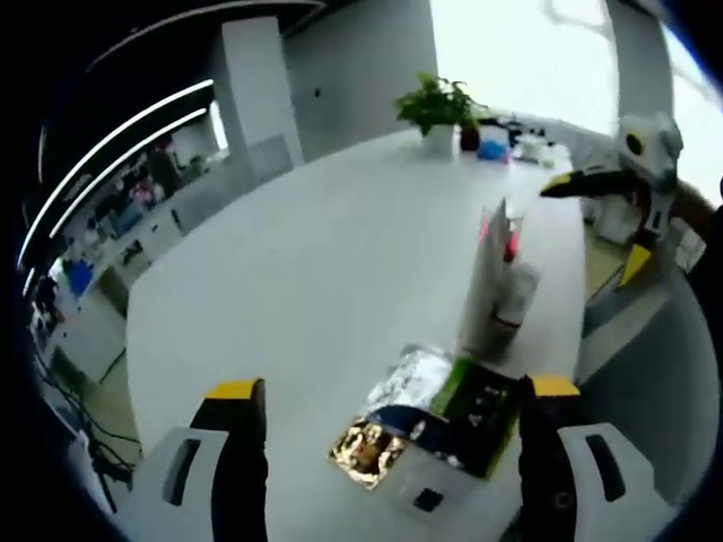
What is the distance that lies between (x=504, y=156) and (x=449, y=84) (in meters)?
0.397

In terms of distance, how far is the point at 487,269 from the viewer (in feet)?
0.505

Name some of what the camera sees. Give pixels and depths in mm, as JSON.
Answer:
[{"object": "potted plant", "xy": [441, 104], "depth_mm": 756}, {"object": "tube", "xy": [486, 277], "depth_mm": 160}, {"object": "gold sachet", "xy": [368, 453], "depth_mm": 195}, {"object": "silver sachet", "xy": [414, 378], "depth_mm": 250}, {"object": "green-black sachet", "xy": [486, 412], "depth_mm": 205}]

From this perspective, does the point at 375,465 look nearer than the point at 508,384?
Yes

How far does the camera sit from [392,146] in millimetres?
1101

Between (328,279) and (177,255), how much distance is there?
0.648 metres

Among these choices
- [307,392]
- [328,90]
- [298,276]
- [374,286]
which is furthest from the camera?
[328,90]

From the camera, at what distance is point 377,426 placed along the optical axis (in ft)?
0.710

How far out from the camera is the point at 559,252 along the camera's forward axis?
1.215 ft

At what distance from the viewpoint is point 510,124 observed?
1.057 m

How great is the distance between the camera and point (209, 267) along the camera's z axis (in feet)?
1.618

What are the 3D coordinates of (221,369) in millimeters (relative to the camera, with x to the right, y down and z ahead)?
(-243, 137, 280)

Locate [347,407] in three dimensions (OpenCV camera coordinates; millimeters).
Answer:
(-41, 143, 237)

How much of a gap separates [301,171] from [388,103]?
1780 mm

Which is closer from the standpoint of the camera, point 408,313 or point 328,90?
point 408,313

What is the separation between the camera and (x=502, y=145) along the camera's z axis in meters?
0.741

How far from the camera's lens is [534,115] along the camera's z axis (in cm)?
130.3

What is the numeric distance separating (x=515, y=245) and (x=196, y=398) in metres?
0.461
